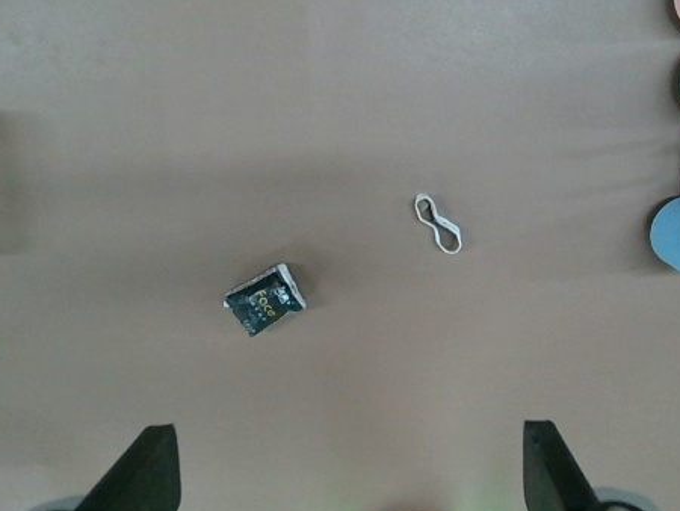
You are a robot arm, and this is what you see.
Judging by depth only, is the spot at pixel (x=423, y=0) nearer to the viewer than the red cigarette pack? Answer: I can't see the red cigarette pack here.
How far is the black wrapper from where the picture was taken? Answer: About 63.8 centimetres.
